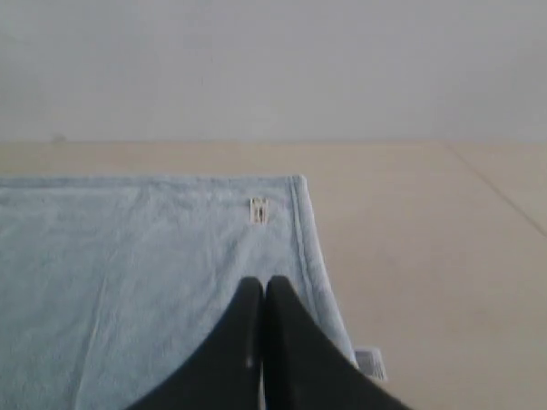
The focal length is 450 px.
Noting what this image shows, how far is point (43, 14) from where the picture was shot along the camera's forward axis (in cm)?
55.3

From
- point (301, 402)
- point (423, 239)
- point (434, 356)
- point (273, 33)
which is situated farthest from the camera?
point (273, 33)

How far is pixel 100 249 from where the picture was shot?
43.0 cm

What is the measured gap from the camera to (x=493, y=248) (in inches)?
18.41

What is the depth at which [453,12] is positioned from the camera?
0.59m

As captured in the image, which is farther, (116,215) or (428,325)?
(116,215)

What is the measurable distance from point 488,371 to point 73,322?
1.029 ft

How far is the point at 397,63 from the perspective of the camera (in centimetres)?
62.6

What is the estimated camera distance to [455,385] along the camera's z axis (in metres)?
0.32

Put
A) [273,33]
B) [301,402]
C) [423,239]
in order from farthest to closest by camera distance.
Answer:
1. [273,33]
2. [423,239]
3. [301,402]

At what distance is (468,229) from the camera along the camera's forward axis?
498 mm

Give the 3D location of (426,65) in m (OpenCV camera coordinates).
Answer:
(0.216, -0.197, 0.631)

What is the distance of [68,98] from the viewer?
0.62 meters

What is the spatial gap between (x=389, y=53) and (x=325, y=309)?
40.0 cm

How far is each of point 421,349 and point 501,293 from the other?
0.11 meters

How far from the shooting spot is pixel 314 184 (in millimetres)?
573

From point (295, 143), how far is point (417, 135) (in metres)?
0.19

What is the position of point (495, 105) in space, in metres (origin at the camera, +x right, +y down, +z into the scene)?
(0.334, -0.150, 0.678)

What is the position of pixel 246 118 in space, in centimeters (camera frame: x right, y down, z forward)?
(-4.1, -13.0, 66.4)

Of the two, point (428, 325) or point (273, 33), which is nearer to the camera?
point (428, 325)

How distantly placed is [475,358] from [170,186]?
36.5 cm

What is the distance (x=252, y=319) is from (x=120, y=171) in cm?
53.2

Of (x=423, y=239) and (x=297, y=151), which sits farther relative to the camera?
(x=297, y=151)
